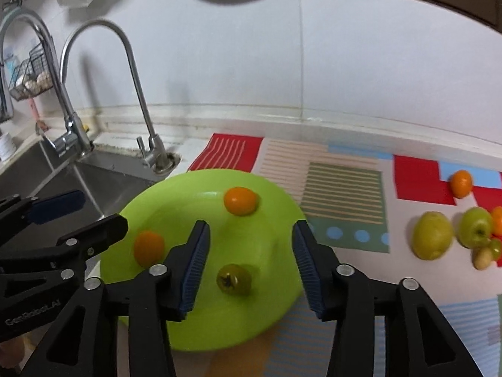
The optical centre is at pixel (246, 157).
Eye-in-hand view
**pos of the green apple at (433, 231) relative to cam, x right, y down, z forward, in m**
[0.175, 0.065, 0.162]

